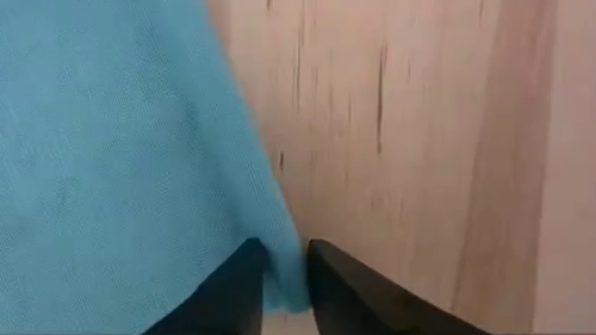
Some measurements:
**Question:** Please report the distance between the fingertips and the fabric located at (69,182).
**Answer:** Approx. 0.065 m

